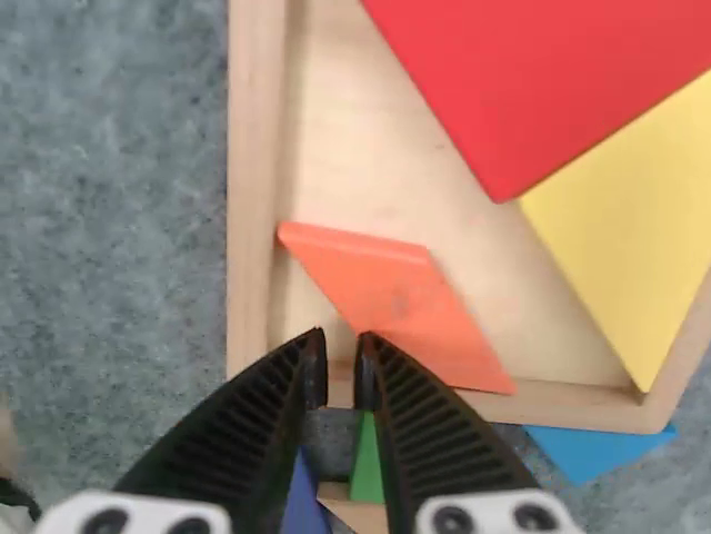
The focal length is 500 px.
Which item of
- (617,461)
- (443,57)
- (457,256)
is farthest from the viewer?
(617,461)

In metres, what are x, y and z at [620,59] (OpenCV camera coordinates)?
(0.053, -0.043, 0.105)

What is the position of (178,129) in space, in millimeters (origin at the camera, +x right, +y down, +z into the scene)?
(-43, -31, 114)

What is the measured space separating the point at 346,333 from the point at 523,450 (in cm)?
7.2

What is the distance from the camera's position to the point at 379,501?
15.9 centimetres

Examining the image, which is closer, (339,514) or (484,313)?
(484,313)

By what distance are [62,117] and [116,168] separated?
1.5cm

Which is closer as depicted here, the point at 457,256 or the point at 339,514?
the point at 457,256

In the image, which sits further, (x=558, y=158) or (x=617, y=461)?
(x=617, y=461)

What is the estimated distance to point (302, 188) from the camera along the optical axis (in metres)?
0.121

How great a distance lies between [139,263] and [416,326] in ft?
0.242

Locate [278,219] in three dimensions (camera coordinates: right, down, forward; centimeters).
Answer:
(-2.2, -1.2, 12.4)

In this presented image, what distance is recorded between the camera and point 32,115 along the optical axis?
112 mm

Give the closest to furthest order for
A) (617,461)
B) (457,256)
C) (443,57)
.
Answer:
1. (443,57)
2. (457,256)
3. (617,461)

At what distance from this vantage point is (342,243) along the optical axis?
124 millimetres

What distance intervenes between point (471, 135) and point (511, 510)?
7.4cm

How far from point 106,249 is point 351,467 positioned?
0.318 feet

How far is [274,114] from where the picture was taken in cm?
10.8

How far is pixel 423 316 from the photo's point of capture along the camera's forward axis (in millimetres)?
134

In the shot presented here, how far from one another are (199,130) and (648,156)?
101mm

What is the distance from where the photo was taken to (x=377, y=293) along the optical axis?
131 millimetres

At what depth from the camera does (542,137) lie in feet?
0.363

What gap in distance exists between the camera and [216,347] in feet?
0.459
